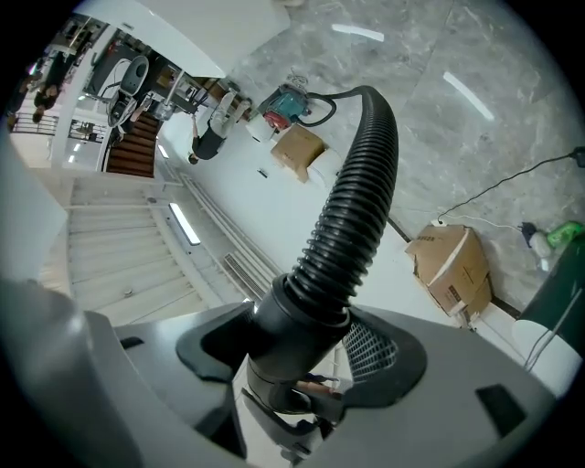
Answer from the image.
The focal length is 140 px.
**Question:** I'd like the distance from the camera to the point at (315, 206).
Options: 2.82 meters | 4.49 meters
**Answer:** 2.82 meters

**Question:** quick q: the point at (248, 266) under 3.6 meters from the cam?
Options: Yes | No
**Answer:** Yes

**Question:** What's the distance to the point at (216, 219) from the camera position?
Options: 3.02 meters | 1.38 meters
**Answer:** 3.02 meters

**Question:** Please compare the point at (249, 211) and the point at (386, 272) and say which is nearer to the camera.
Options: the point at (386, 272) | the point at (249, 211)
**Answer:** the point at (386, 272)

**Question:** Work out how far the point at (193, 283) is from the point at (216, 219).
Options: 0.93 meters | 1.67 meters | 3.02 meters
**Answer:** 1.67 meters

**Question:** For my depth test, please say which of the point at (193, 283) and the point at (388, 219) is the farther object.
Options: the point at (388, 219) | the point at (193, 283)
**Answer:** the point at (388, 219)

